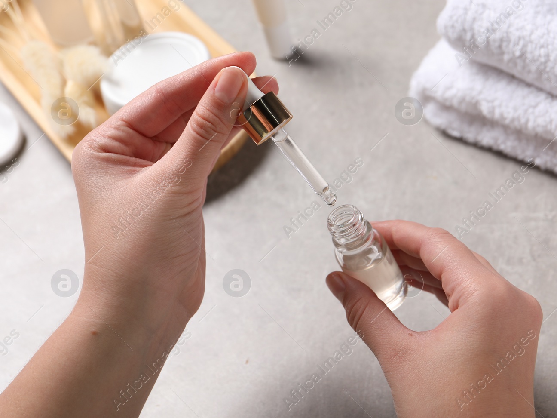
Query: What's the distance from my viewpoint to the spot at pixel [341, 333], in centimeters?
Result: It's about 45.3 cm away.
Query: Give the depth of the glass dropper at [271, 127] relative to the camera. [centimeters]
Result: The camera is 37.3 cm from the glass dropper at [271, 127].
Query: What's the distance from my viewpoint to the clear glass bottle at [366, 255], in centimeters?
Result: The camera is 40.6 cm from the clear glass bottle at [366, 255].
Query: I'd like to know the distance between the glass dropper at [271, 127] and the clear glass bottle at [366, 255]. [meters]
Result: I'd say 0.080 m.
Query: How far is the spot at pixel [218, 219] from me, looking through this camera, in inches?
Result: About 19.8 in.
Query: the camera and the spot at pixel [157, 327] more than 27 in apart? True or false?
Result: False.
